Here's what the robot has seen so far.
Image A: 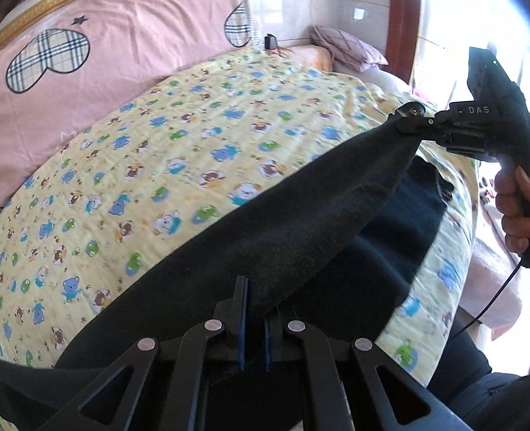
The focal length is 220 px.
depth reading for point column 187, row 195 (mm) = 241
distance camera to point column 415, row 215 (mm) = 193
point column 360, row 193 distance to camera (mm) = 143
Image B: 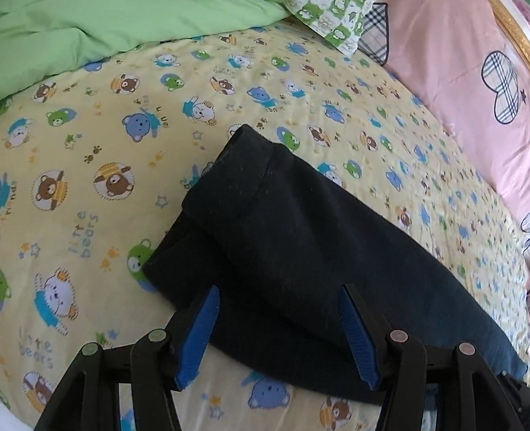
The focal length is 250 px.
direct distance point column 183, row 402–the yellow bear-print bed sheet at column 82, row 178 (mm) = 156
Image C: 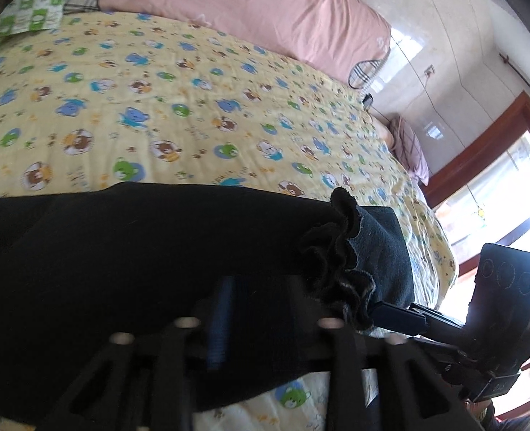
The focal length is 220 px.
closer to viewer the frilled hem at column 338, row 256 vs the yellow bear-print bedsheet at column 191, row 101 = frilled hem
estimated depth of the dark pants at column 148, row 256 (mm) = 111
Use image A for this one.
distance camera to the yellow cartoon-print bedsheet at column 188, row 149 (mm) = 292
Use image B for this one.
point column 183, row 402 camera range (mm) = 104
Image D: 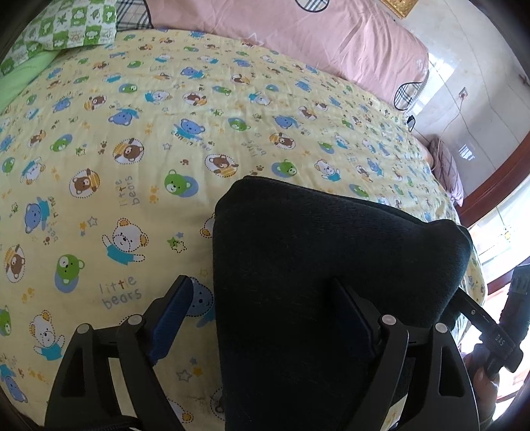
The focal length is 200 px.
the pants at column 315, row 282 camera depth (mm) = 105
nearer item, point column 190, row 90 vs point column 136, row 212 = point column 136, row 212
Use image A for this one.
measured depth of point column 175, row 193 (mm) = 245
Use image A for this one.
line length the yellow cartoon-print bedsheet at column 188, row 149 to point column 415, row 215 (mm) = 304
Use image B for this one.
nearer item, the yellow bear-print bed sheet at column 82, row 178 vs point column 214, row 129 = yellow bear-print bed sheet at column 82, row 178
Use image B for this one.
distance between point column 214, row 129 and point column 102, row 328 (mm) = 177
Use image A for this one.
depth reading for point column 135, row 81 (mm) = 383
